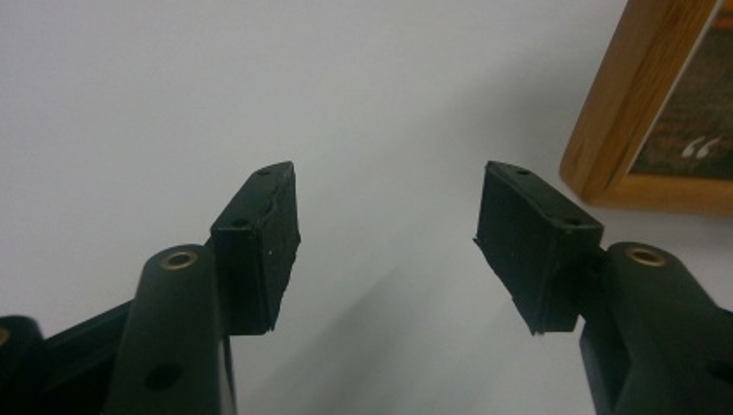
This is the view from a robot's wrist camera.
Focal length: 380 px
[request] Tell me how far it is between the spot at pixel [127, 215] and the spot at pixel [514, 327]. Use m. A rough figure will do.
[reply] Roughly 0.16 meters.
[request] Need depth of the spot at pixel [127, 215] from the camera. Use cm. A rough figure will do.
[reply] Close to 15 centimeters.
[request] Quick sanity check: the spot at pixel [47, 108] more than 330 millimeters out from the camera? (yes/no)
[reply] No.
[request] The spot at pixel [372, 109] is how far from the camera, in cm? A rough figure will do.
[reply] 21 centimeters or so.
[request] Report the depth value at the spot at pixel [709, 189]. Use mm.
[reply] 148 millimeters from the camera.
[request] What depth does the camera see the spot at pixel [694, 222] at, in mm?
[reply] Around 172 millimeters.
